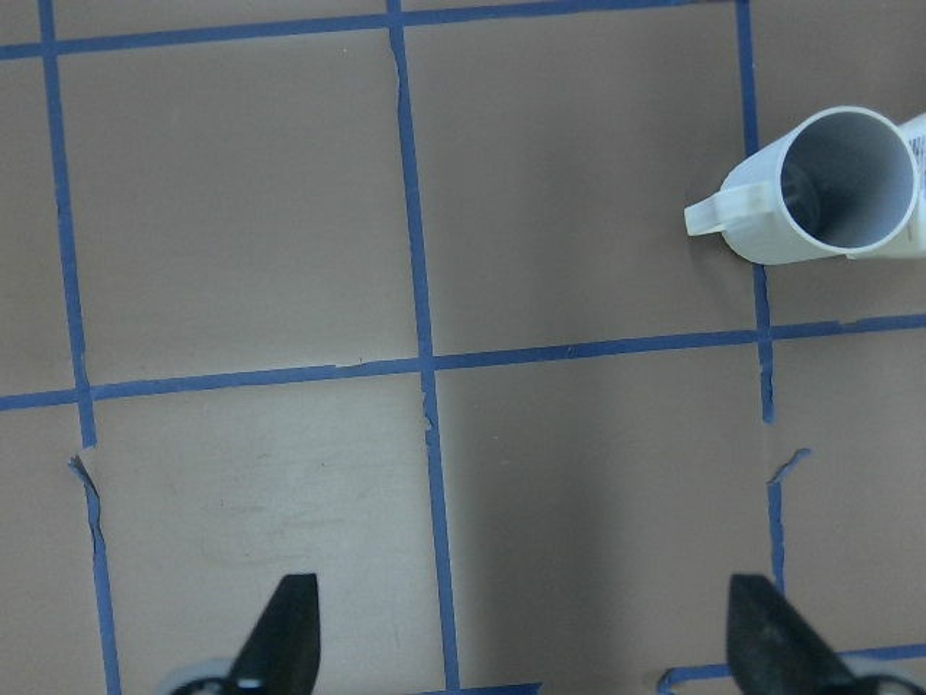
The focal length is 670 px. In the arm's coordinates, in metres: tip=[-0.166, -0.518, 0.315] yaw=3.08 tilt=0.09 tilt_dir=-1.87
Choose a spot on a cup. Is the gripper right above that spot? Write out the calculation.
Cup: at (831, 188)
Where the gripper would land: (476, 422)
Offset right in the picture ≈ 0.241 m
Offset up in the picture ≈ 0.157 m
Picture right, in the arm's axes = (cos(yaw), sin(yaw)) = (cos(3.08), sin(3.08)) = (-0.998, 0.062)
Picture up, in the arm's axes = (-sin(yaw), cos(yaw)) = (-0.062, -0.998)
Move = offset right × picture right + offset up × picture up = 0.241 × (-0.998, 0.062) + 0.157 × (-0.062, -0.998) = (-0.250, -0.142) m
Goal = tip + move = (-0.166, -0.518) + (-0.250, -0.142) = (-0.416, -0.660) m
Distance to move = √((-0.250)² + (-0.142)²) = 0.288 m
Lined up (within 0.02 m)? 0.288 ≥ 0.02, so no
